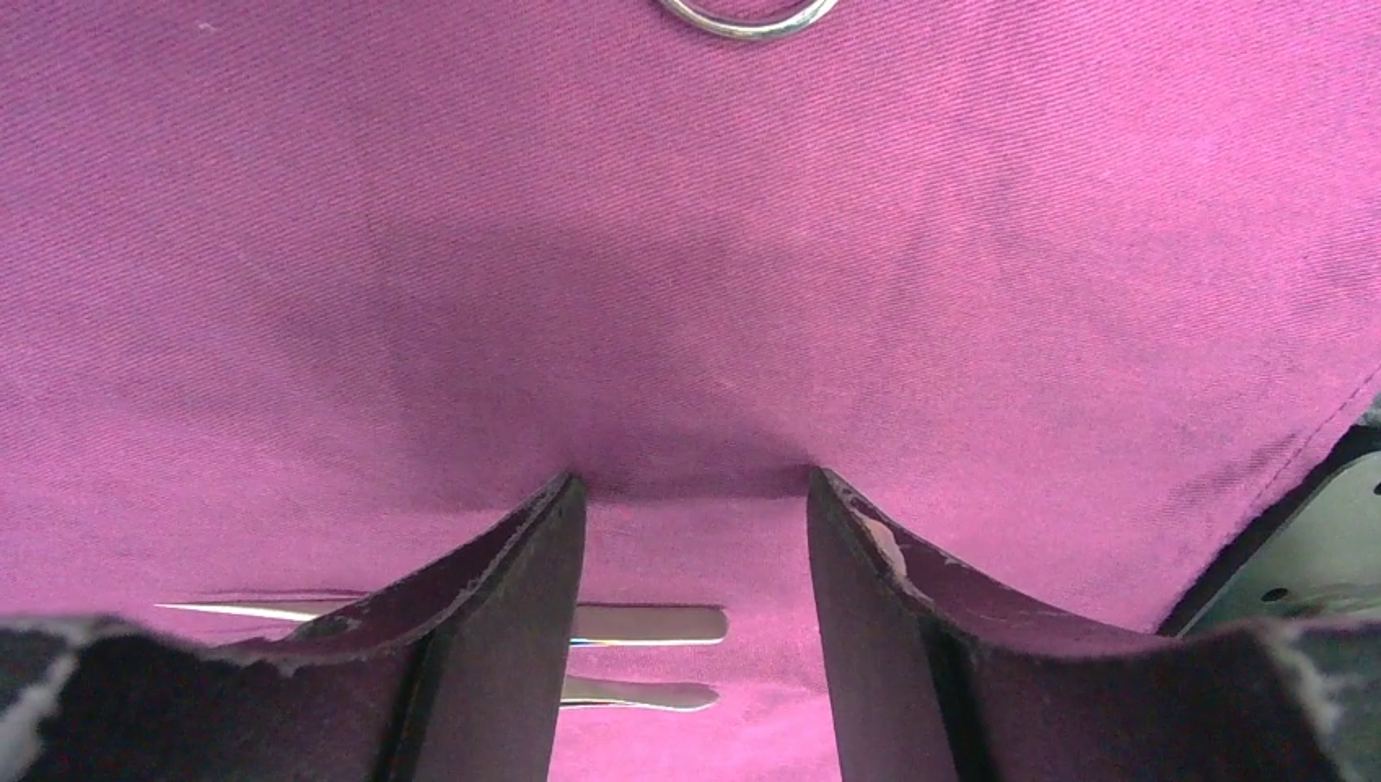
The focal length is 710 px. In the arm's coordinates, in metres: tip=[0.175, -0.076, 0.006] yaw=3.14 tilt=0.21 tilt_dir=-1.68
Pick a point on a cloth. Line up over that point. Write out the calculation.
Cloth: pixel (438, 251)
Where the gripper would land: (692, 481)
Error right in the image: about -0.040 m
Error up in the image: about 0.055 m
Image right, in the arm's axes = (cos(yaw), sin(yaw)) = (cos(3.14), sin(3.14)) = (-1.000, 0.002)
Image up, in the arm's axes = (-sin(yaw), cos(yaw)) = (-0.002, -1.000)
Move = error right * image right + error up * image up = -0.040 * (-1.000, 0.002) + 0.055 * (-0.002, -1.000) = (0.040, -0.055) m
Goal = tip + move = (0.175, -0.076) + (0.040, -0.055) = (0.215, -0.131) m
Distance to move = sqrt(0.040^2 + (-0.055)^2) = 0.068 m
Lined up before moving (within 0.02 m)? 0.068 >= 0.02, so no
